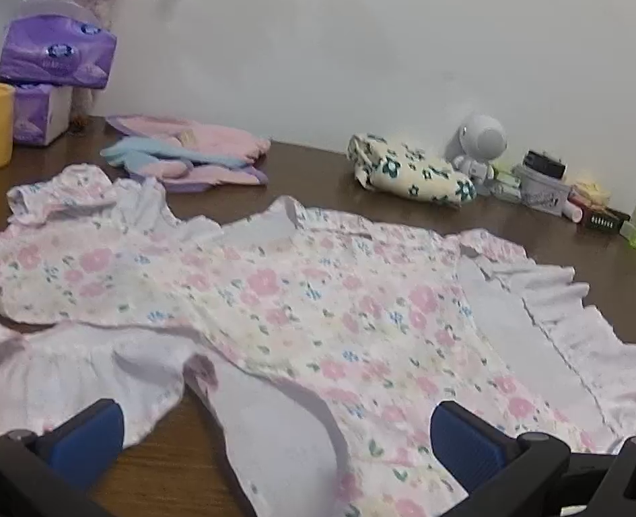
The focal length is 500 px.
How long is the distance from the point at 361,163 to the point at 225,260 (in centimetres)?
36.7

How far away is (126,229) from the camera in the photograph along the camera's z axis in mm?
340

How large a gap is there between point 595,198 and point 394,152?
53.3cm

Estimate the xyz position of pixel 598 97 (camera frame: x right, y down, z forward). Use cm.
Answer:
(57.8, -33.3, 87.5)

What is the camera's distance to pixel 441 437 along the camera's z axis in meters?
0.130

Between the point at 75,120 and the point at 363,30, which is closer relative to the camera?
the point at 75,120

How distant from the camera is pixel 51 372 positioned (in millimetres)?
190

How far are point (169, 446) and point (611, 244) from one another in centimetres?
86.5

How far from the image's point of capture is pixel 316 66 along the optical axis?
2.489 feet

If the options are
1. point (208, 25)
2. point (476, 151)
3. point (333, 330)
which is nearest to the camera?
point (333, 330)

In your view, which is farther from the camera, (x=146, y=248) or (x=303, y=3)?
(x=303, y=3)

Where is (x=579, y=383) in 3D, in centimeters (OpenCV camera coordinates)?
(18.7, 8.5, 31.3)

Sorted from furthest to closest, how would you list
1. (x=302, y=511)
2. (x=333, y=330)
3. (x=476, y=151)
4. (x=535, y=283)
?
(x=476, y=151) > (x=535, y=283) > (x=333, y=330) > (x=302, y=511)

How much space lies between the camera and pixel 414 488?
0.662 ft

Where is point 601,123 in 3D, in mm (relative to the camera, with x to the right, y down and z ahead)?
(594, -287, 901)

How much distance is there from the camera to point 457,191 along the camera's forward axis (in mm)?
640

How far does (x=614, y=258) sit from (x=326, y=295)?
60.8 cm

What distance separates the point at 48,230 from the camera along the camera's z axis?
0.308 metres

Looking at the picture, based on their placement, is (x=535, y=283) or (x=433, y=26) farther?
(x=433, y=26)

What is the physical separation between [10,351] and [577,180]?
1.045 meters

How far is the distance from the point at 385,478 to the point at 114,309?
0.168m

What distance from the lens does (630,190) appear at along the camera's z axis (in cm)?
99.2

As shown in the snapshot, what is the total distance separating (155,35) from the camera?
2.245ft
